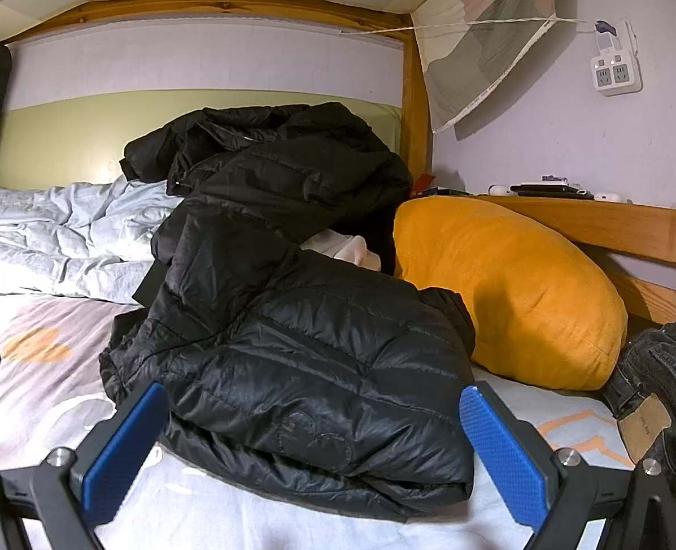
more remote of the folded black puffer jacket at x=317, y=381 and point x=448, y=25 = point x=448, y=25
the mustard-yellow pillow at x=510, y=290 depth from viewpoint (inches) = 14.9
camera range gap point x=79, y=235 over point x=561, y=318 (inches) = 17.1
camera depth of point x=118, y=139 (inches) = 34.5
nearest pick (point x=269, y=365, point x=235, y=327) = point x=269, y=365
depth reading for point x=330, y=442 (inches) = 6.9
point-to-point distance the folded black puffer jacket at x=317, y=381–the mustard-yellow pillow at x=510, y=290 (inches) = 11.2
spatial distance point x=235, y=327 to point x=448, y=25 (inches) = 38.8
